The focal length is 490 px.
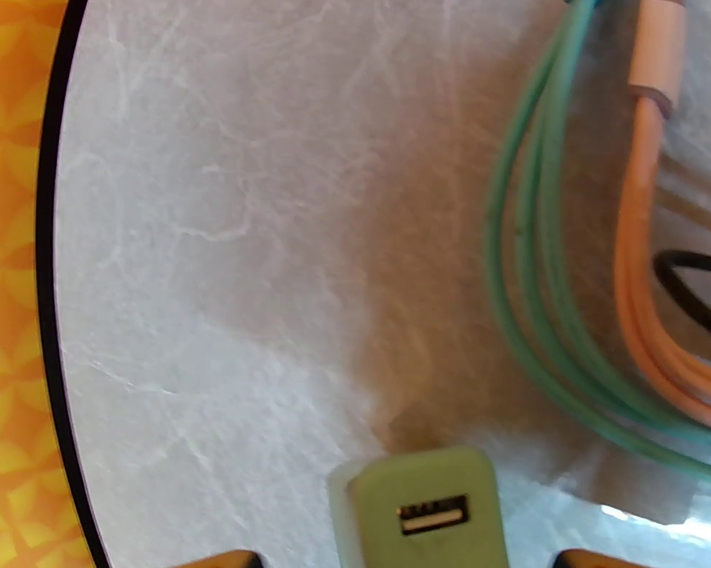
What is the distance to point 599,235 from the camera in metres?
0.088

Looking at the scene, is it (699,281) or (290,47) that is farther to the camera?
(290,47)

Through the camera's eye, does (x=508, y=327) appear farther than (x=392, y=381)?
No

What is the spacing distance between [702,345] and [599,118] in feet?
0.168

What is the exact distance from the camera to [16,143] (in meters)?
0.216

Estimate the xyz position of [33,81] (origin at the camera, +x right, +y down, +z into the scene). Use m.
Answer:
(-0.192, -0.125, 0.211)

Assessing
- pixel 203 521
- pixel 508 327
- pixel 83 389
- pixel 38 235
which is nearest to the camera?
pixel 508 327

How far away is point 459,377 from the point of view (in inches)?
4.33

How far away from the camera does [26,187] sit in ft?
0.763

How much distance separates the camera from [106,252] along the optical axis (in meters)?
0.182

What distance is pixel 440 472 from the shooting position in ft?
0.275

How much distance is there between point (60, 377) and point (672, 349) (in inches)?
12.36

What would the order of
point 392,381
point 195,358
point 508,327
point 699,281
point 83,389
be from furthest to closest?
point 83,389 → point 195,358 → point 392,381 → point 508,327 → point 699,281

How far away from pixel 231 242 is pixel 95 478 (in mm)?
202

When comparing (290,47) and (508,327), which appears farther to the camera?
(290,47)

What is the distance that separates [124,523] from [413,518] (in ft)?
0.767

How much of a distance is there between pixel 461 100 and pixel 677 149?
0.048 meters

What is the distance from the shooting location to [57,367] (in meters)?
0.259

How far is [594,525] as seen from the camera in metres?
0.097

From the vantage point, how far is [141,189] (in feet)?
0.533

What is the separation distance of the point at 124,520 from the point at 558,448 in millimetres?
249

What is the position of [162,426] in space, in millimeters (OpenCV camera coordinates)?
(-81, 57, 181)

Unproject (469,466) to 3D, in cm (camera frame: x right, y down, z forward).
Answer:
(2.1, 3.4, 8.5)
